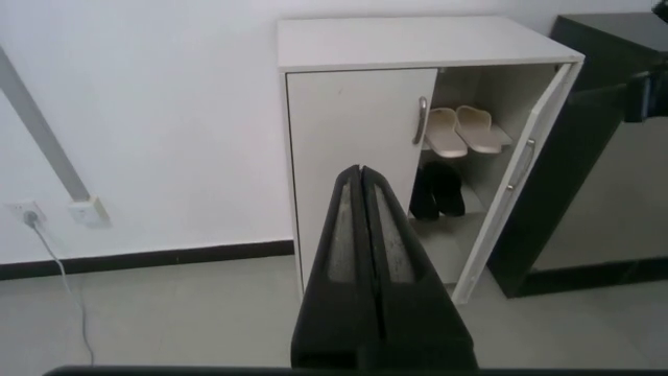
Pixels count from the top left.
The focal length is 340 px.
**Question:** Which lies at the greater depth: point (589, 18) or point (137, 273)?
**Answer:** point (137, 273)

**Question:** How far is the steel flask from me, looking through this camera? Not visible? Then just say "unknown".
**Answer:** unknown

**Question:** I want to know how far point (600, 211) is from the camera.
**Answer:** 912 millimetres

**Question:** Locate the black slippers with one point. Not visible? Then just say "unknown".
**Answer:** (439, 193)

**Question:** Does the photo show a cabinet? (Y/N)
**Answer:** Y

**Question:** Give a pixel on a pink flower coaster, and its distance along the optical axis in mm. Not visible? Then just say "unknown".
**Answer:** unknown

